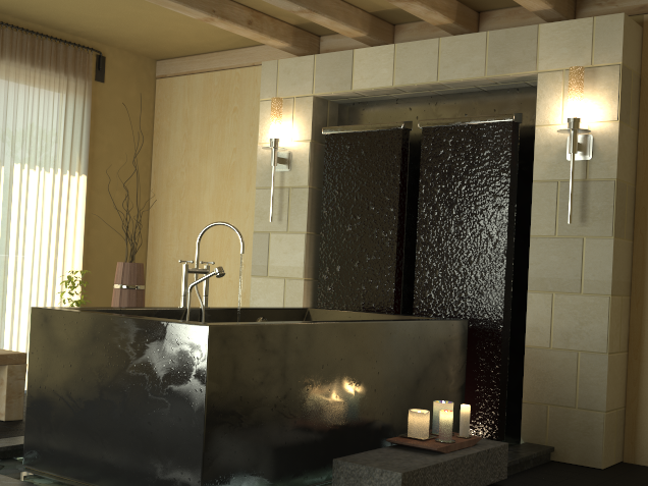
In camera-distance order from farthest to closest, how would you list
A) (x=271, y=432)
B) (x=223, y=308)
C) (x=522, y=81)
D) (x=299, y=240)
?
(x=299, y=240) > (x=522, y=81) > (x=223, y=308) > (x=271, y=432)

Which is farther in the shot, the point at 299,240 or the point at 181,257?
the point at 181,257

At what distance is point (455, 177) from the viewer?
5457 mm

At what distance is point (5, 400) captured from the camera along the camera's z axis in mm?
5179

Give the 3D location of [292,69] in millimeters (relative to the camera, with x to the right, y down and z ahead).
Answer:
(-214, -1182, 6194)

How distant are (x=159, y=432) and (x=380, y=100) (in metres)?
3.34

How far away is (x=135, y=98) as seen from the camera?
285 inches

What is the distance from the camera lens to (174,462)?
11.1ft

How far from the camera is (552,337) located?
5.04m

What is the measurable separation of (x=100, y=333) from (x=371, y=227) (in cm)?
249

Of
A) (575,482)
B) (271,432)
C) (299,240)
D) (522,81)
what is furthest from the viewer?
(299,240)

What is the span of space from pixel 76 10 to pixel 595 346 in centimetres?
395

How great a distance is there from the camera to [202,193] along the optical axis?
706 centimetres

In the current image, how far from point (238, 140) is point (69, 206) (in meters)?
1.37

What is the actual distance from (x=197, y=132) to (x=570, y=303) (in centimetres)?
338

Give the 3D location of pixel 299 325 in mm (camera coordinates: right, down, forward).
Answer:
(-105, 345, 3766)

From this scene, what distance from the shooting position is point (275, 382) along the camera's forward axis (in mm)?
3642

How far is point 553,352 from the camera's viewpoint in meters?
5.04

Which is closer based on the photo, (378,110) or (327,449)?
(327,449)

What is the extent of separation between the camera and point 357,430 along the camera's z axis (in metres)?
4.15

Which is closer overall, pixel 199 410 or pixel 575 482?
pixel 199 410

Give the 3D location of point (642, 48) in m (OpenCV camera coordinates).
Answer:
(1.78, -1.09, 5.19)

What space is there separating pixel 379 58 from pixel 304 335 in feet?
8.44
